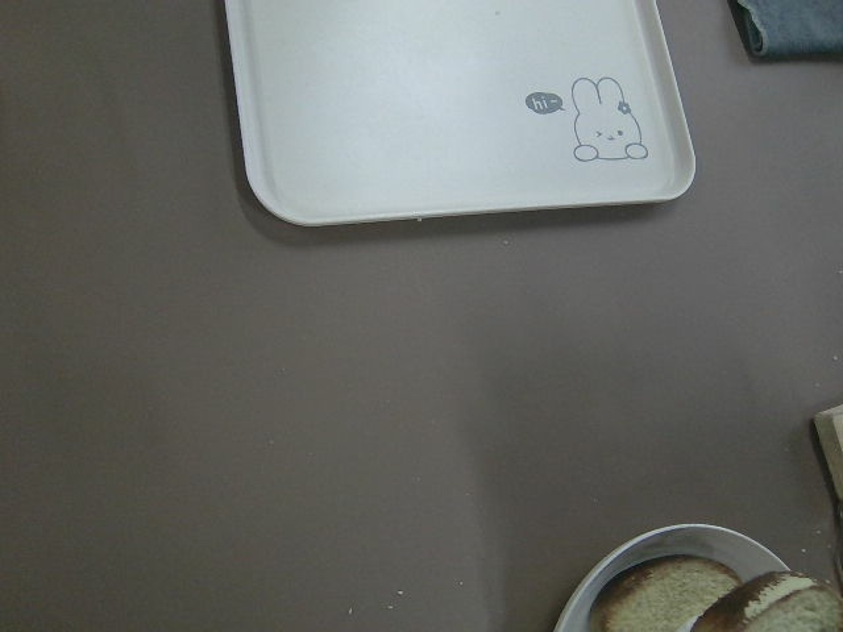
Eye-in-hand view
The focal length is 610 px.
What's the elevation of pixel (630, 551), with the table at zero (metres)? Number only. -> 0.018
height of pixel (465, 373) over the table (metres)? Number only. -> 0.000
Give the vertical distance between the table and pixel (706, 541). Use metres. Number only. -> 0.018
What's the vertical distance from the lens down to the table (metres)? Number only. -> 0.341
